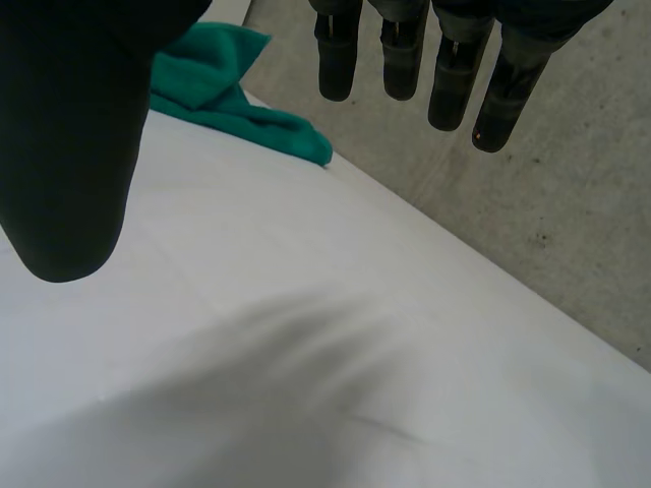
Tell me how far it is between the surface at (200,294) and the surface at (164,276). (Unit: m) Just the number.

0.024

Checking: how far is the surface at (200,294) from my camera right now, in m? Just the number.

0.234

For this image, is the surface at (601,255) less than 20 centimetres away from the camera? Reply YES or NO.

NO.

